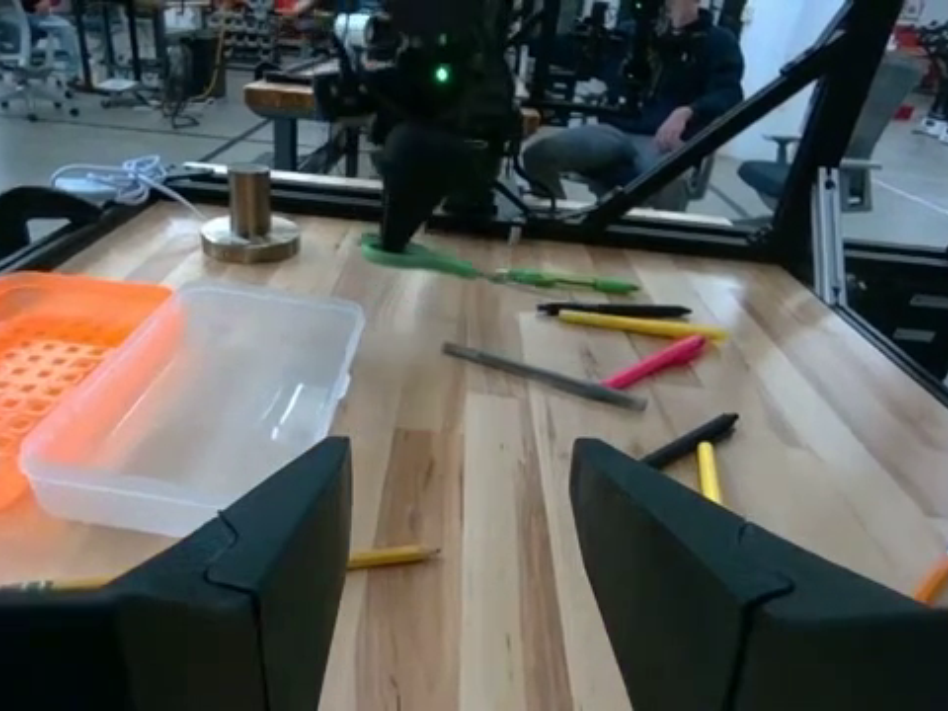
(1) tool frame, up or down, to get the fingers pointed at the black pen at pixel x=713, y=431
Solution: down
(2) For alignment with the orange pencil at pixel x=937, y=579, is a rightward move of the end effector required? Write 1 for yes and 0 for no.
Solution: 1
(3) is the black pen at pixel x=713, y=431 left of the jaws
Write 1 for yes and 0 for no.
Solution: 0
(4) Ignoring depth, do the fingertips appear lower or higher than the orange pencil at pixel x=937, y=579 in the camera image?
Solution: higher
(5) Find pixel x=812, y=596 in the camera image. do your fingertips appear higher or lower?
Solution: higher
